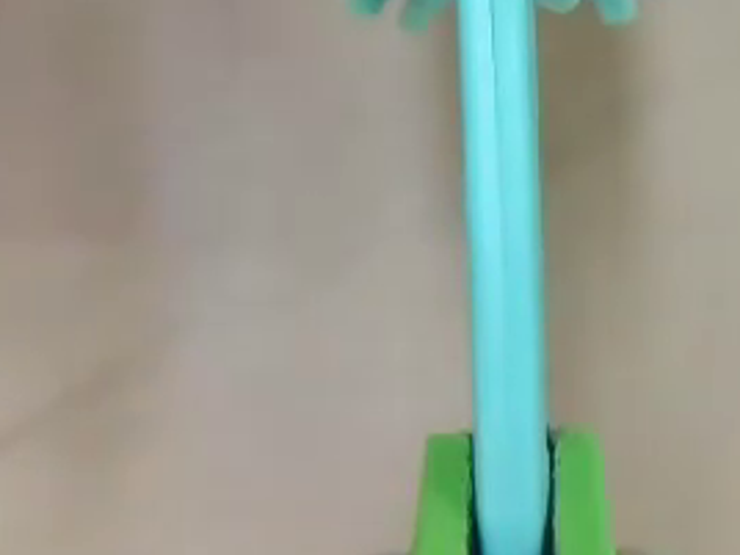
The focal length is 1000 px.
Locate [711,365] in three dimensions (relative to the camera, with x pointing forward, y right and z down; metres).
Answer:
(0.341, 0.120, 0.033)

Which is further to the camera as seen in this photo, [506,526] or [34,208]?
[34,208]

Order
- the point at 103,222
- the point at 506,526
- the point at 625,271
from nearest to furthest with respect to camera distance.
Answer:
the point at 506,526 → the point at 625,271 → the point at 103,222

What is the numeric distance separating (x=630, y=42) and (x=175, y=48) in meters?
0.178

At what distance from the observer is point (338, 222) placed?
0.368m

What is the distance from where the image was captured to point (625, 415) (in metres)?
0.344

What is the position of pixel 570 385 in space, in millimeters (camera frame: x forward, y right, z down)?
(348, 70, 39)

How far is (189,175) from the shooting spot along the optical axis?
14.97 inches

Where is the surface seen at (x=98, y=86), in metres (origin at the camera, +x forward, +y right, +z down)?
(0.391, -0.111, -0.075)

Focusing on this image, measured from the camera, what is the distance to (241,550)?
361 mm

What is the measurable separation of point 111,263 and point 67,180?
39mm

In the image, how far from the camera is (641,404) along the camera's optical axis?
34.4 centimetres

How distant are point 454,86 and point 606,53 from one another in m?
0.058

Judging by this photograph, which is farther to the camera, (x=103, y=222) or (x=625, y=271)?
(x=103, y=222)

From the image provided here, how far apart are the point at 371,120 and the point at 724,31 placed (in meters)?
0.138

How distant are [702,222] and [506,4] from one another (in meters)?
0.252

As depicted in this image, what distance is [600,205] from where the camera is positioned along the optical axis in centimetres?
35.3

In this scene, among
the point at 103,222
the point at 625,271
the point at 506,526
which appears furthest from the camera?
the point at 103,222

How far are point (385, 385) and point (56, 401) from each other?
0.130 m

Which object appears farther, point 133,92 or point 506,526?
point 133,92

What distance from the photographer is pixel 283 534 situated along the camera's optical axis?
35.9 centimetres

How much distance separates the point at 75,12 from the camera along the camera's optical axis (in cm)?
39.7

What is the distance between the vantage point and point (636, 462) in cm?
34.2
